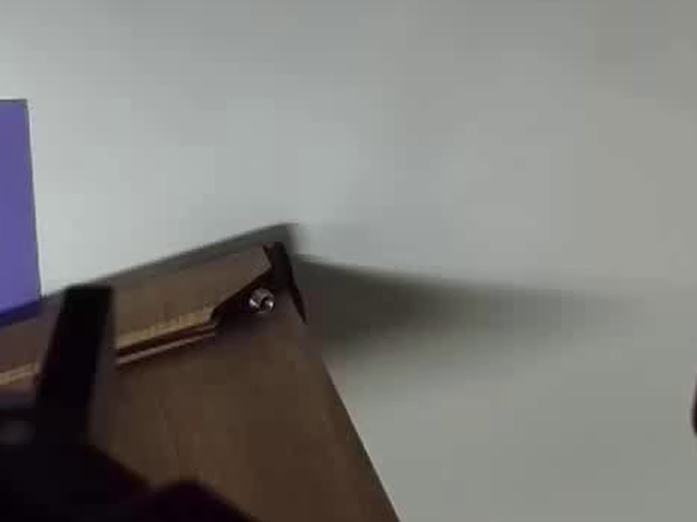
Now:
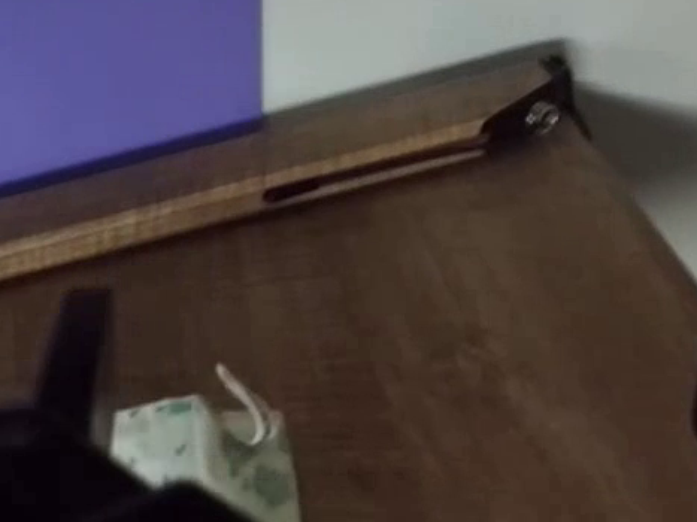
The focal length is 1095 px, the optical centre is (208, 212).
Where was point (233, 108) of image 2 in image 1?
[11, 295]
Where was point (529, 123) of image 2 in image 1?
[252, 306]
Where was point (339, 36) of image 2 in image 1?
[100, 232]
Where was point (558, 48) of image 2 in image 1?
[284, 232]
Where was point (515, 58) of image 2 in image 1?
[247, 244]
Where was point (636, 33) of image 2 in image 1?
[345, 217]
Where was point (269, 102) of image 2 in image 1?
[44, 288]
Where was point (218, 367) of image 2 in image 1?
out of view
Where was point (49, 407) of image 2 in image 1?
on the gripper
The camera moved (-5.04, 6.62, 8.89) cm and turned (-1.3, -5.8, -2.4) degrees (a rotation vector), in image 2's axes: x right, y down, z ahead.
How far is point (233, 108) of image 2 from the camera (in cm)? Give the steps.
Same point in image 1: (11, 295)
Lens distortion: small
With the camera's turn undone = (11, 295) rotated by (1.3, 5.8, 2.4) degrees = (121, 263)
Shift in y = 263 - 108 = 155 px
Pixels from centre = 263 - 212 = 51 px
Depth = (focal length * move down - pixels from centre * move ahead) / shift = (1095 * 6.62 - 51 * 8.89) / 155 = (7248.9 - 453.39) / 155 = 6795.51 / 155 = 43.8 cm
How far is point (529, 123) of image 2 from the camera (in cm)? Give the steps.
Same point in image 1: (252, 306)
Lens distortion: small
With the camera's turn undone = (252, 306) rotated by (1.3, 5.8, 2.4) degrees = (360, 286)
Shift in x = 360 - 529 = -169 px
Pixels from centre = 360 - 208 = 152 px
Depth = (focal length * move right - pixels from centre * move ahead) / shift = (1095 * (-5.04) - 152 * 8.89) / (-169) = (-5518.8 - 1351.28) / (-169) = -6870.08 / (-169) = 40.7 cm
